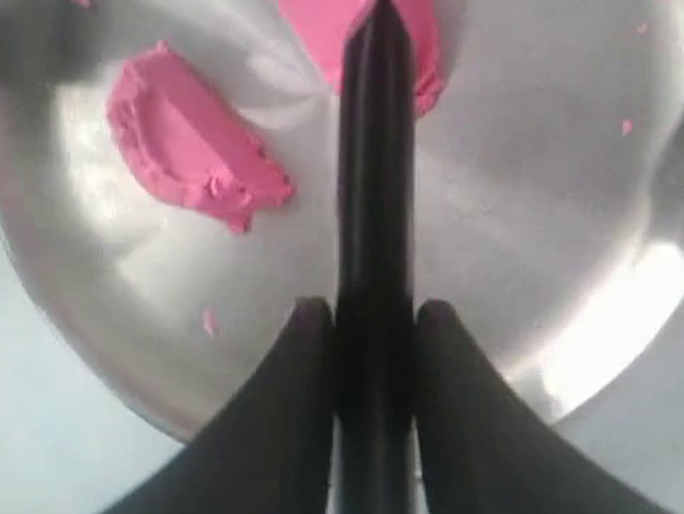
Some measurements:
Give a pixel on the plate, and its distance along the optical axis in meters. Not visible? Then just say not visible.

208,320, 0.253 meters

